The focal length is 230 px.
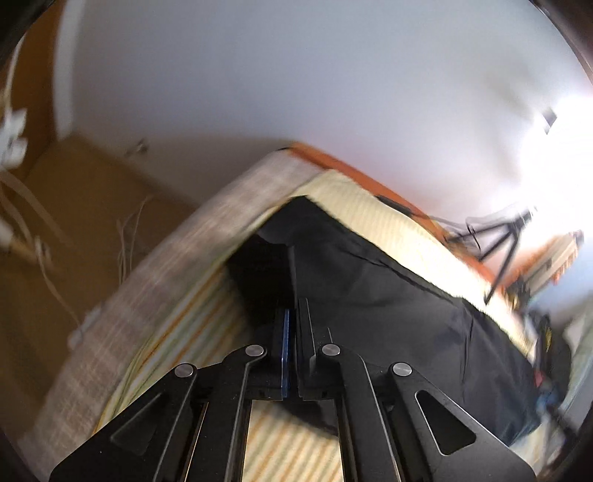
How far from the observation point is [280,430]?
4.91 inches

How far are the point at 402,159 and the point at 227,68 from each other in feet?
1.30

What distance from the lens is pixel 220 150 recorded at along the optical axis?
19.56 inches

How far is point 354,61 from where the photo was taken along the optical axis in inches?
11.04

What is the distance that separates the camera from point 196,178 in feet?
1.91

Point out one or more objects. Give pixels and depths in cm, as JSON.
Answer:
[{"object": "pants", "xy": [389, 297], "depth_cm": 23.3}]

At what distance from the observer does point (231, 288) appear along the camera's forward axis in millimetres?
184

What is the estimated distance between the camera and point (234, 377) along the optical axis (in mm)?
61

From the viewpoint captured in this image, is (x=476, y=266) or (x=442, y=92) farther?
(x=476, y=266)

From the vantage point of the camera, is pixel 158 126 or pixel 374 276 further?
pixel 158 126

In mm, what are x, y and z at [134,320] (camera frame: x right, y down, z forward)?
(-125, 60, 140)

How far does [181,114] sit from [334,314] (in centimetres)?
56.6

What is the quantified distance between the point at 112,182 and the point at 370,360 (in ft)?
2.95

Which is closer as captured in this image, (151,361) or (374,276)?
(151,361)

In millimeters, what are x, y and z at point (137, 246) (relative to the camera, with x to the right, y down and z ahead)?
(-445, 4, 541)

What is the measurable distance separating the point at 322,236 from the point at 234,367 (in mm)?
202

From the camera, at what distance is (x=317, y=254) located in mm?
236

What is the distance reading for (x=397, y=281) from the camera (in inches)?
9.97
